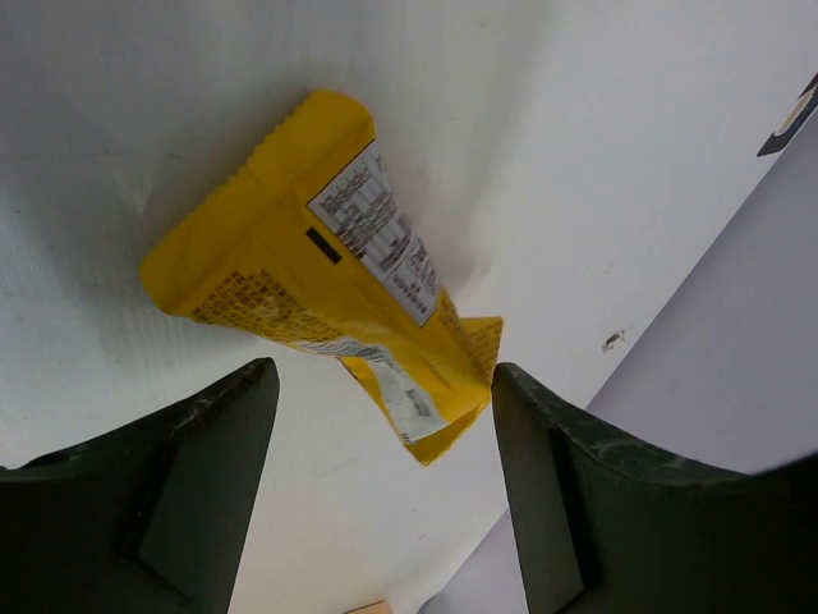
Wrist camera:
Input: quick check: the yellow packet at [302, 256] left or right of the tool tip
Output: left
